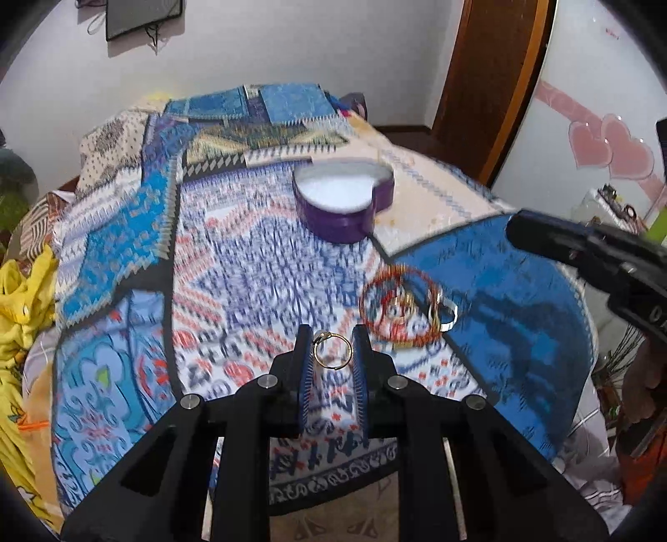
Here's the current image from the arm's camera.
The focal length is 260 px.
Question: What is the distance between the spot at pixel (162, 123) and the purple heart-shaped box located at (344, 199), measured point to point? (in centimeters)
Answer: Best guess: 51.3 cm.

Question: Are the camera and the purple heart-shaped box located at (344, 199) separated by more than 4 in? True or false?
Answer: True.

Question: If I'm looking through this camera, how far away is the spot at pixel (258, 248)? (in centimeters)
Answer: 20.9 cm from the camera.

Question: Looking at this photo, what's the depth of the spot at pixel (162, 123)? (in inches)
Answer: About 16.1 in from the camera.

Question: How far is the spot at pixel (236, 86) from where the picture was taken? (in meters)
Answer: It's 1.058 m away.

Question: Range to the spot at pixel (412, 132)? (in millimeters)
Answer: Its depth is about 1941 mm.

